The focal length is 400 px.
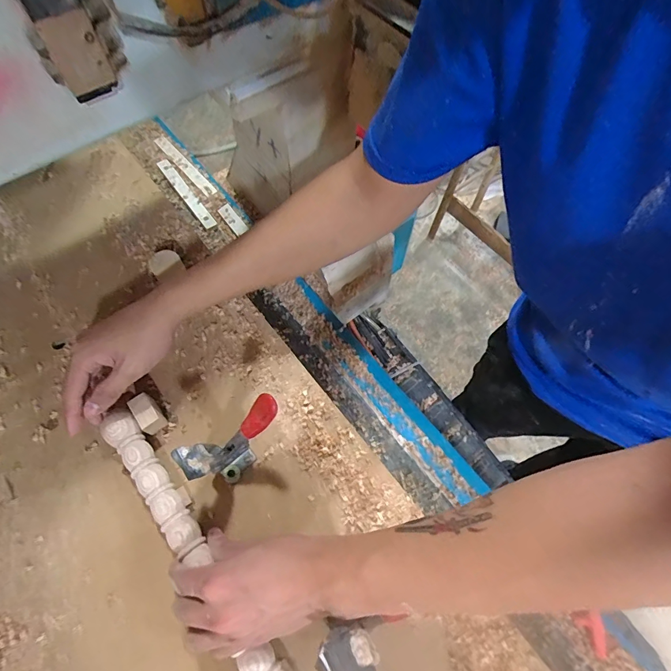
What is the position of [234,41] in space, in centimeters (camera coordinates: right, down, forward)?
(-9.4, -27.3, 36.9)

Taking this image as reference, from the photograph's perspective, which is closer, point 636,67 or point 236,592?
point 636,67

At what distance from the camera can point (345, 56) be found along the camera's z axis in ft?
1.503

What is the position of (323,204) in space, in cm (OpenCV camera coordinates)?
(-1.2, -12.7, 38.5)

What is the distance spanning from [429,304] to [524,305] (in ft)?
3.667

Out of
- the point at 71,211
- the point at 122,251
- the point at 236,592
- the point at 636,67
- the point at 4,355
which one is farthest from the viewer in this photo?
the point at 71,211

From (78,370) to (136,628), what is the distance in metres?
0.248

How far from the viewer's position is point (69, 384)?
0.386 m

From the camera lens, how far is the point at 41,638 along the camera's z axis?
1.192ft

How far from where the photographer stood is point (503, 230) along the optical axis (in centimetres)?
172.5

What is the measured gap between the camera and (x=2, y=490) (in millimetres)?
420

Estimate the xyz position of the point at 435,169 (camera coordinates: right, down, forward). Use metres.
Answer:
(0.085, -0.141, 0.338)

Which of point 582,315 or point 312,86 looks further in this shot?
point 312,86

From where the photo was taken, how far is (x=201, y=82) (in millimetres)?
389

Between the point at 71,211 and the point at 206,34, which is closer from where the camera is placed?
the point at 206,34

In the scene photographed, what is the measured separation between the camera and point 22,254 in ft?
1.794

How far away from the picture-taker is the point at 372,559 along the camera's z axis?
0.928ft

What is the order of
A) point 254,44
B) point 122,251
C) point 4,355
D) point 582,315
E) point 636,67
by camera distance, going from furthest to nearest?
point 122,251 > point 4,355 > point 254,44 > point 582,315 > point 636,67

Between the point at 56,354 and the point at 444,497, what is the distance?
0.537 meters

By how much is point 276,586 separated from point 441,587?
0.129m

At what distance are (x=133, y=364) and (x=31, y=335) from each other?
0.208 metres

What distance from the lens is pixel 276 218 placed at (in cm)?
39.0

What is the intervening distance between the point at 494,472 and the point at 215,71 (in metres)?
0.773
